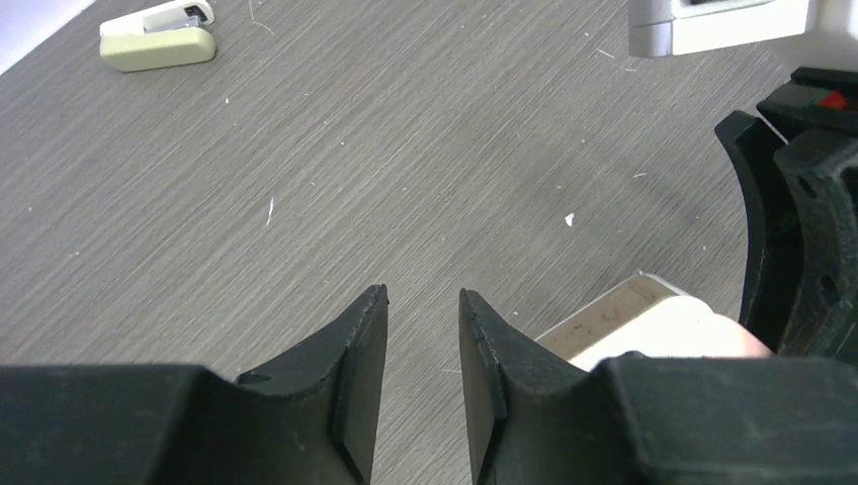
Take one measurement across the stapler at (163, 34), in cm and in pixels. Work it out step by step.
Actual span ≈ 10.2 cm
Edge pixels: (99, 44), (207, 28)
Apparent span = sqrt((207 - 99)^2 + (44 - 28)^2) = 109 px
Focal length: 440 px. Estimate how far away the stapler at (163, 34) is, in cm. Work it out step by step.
Distance = focal length * actual span / apparent span = 440 * 10.2 / 109 = 41.2 cm
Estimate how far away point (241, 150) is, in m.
0.38
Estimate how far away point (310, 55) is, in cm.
40.4
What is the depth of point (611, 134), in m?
0.35
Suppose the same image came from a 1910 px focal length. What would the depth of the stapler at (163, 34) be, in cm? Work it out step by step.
Distance = focal length * actual span / apparent span = 1910 * 10.2 / 109 = 178.7 cm
